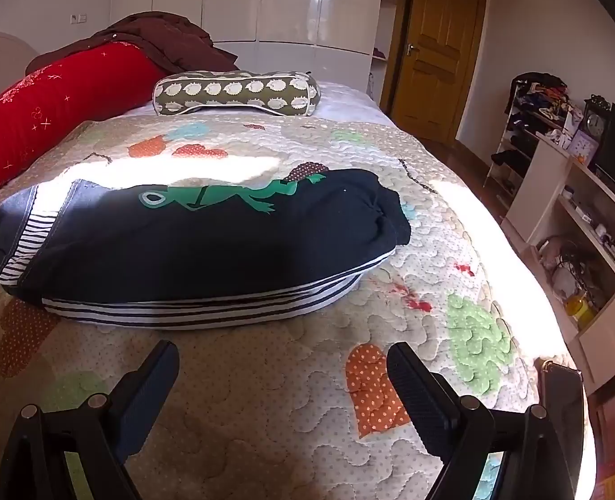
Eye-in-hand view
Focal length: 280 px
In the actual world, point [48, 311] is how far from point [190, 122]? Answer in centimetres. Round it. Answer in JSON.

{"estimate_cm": 45}

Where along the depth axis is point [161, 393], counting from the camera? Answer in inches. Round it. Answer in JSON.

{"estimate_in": 3}

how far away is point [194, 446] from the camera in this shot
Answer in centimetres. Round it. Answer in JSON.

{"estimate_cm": 11}

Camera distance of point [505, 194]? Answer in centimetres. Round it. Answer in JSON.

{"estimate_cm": 168}

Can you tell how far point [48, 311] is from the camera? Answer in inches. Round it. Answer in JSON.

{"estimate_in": 5}

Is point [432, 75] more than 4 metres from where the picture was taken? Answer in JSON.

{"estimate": false}

